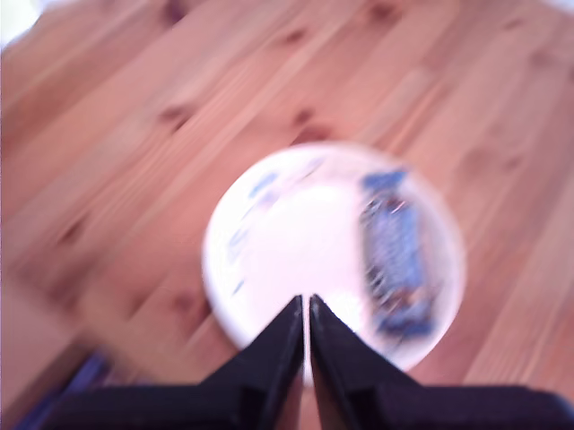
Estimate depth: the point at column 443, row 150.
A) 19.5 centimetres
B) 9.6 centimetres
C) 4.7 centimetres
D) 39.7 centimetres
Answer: D
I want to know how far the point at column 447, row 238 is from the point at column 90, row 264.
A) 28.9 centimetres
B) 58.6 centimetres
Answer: A
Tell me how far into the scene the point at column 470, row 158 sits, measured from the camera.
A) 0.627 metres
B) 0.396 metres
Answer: B
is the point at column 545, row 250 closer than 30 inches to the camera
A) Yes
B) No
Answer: A
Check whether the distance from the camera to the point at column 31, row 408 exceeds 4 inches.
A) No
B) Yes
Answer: B
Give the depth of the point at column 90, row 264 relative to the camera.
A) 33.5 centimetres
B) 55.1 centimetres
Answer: A
